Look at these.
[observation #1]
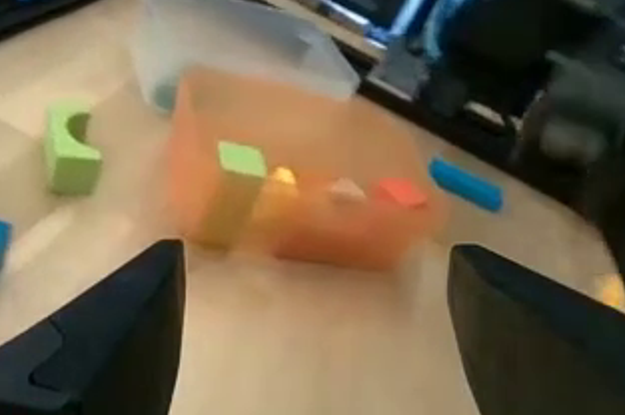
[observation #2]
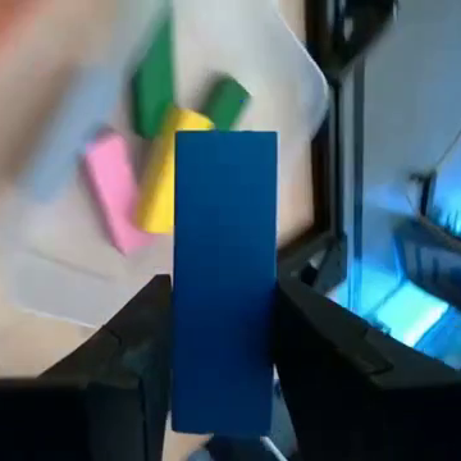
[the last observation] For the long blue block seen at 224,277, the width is 2.4cm.
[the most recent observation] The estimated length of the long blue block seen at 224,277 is 7.0cm.
